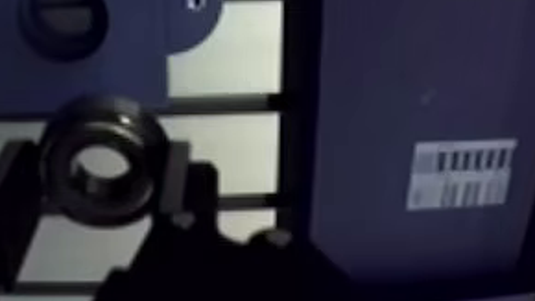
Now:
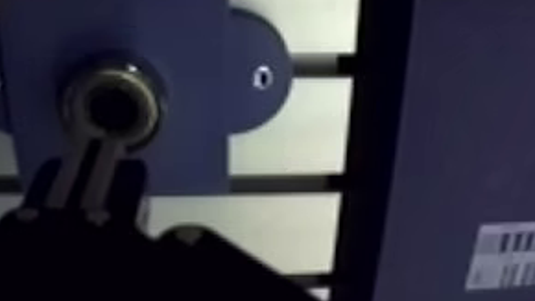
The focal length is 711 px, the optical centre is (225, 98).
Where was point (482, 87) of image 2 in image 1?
[406, 8]
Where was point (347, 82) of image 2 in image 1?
[278, 4]
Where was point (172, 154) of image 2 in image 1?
[115, 76]
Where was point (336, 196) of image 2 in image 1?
[275, 116]
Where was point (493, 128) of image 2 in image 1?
[420, 47]
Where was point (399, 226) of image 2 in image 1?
[336, 144]
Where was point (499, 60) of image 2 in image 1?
out of view
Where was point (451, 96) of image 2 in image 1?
[376, 17]
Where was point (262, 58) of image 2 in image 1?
out of view
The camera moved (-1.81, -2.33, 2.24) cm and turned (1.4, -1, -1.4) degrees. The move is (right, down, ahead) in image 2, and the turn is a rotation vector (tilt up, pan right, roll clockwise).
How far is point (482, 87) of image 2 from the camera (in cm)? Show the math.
Match in image 1: (406, 8)
Lens distortion: too large to triangulate
Depth by eye ≈ 25.3 cm
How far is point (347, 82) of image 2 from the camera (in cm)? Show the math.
Match in image 1: (278, 4)
Lens distortion: small
Without the rotation = (278, 4) rotated by (-1.4, 1, 1.4) degrees = (292, 23)
Shift in y = 23 − 82 = -59 px
Pixels from centre = 23 − 98 = -75 px
Depth = (focal length × move down − pixels from centre × move ahead) ÷ shift = (711 × (-2.33) − (-75) × 2.24) ÷ (-59) = (-1656.63 − (-168)) ÷ (-59) = -1488.63 ÷ (-59) = 25.2 cm
